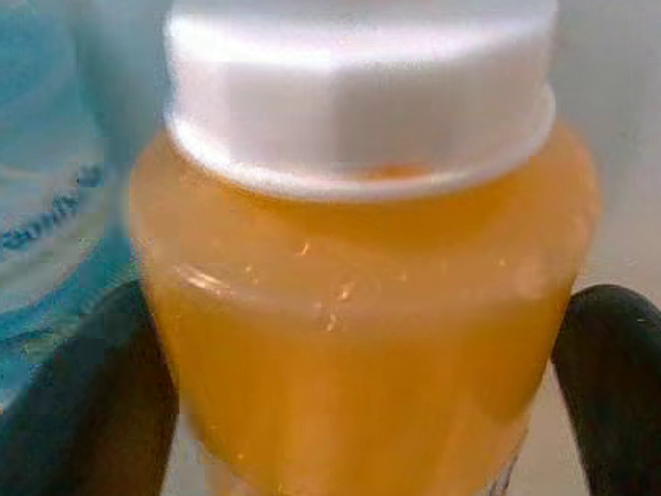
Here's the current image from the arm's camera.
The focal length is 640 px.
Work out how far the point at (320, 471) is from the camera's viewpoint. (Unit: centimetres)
7.7 centimetres
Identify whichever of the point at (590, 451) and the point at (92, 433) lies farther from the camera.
The point at (590, 451)
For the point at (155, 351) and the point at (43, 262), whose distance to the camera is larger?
The point at (43, 262)
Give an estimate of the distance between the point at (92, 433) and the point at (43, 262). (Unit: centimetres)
4.9 centimetres
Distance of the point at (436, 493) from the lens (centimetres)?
8.4 centimetres
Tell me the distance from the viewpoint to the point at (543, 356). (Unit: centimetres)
8.8 centimetres
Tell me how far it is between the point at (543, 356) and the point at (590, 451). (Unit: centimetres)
1.4 centimetres
